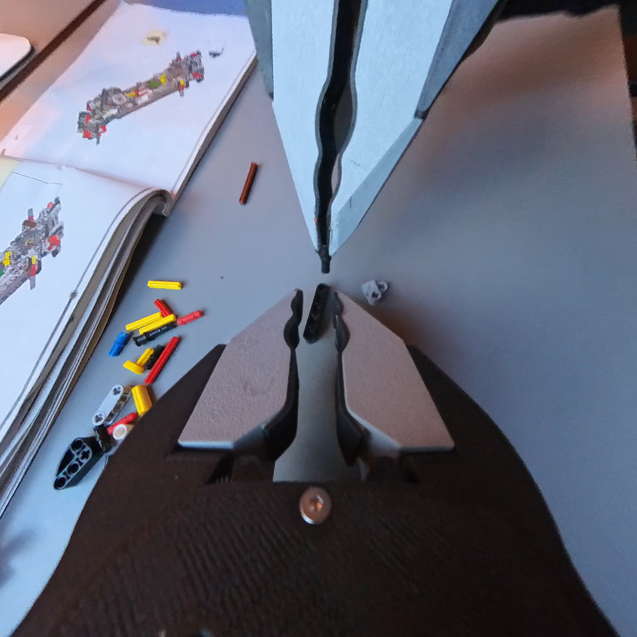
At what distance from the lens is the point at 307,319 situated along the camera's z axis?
166 millimetres

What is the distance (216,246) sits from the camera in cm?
19.6

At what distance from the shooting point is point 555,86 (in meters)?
0.231

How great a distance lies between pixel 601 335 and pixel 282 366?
19.0 centimetres

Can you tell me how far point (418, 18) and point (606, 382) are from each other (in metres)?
0.191

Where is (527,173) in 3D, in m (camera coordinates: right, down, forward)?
(0.156, -0.109, 0.200)

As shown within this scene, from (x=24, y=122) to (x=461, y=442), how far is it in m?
0.426

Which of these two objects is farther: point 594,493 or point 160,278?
point 160,278

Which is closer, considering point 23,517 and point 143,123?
point 23,517

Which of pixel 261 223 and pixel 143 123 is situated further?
pixel 143 123

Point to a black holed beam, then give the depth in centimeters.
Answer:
(315,318), 16.5 centimeters

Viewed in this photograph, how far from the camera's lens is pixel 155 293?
185 mm

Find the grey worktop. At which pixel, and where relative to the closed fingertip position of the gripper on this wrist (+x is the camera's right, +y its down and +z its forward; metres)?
(482, 241), offset (0.113, -0.038, 0.031)

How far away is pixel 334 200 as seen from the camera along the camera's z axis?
0.115 m

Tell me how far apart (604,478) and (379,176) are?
0.591 feet

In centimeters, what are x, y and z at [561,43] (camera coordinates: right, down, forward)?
(22.8, -25.7, 25.0)

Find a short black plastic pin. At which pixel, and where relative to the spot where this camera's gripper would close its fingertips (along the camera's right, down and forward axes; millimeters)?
[325,263], offset (4, -15, -4)

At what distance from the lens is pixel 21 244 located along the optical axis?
187mm

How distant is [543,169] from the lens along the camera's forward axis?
0.659ft

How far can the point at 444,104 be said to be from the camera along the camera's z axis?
0.761 feet
